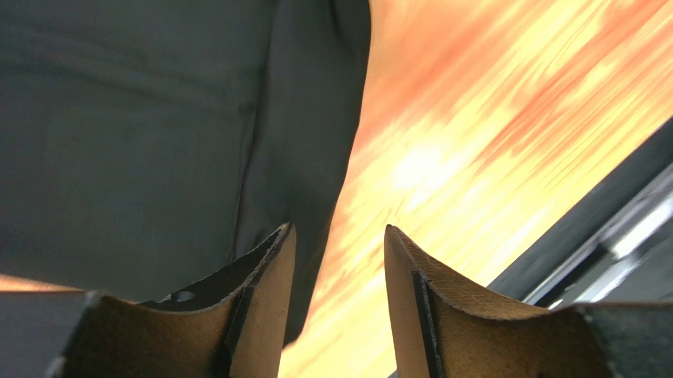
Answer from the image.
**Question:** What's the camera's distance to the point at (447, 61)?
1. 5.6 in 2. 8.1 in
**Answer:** 2

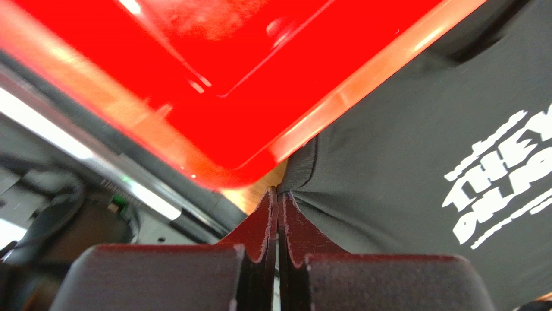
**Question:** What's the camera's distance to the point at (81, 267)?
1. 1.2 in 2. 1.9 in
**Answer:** 1

